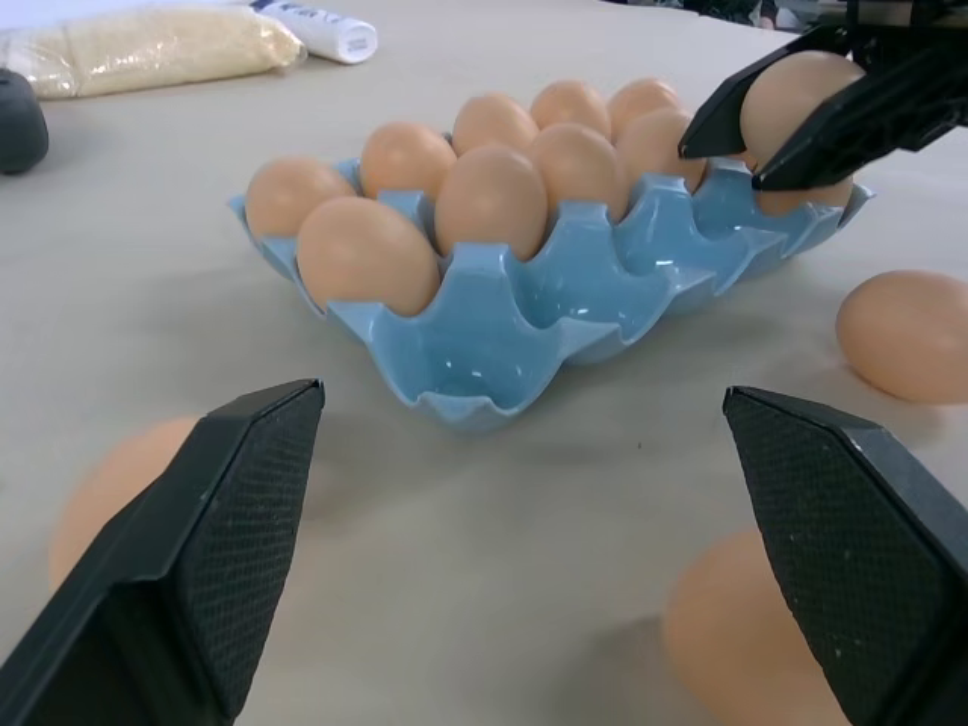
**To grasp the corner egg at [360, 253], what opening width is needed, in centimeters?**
4.1 centimeters

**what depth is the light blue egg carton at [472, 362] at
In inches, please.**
7.0 inches

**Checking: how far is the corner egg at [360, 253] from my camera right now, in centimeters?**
17.0 centimeters

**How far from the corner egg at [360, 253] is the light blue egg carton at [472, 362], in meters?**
0.045 meters

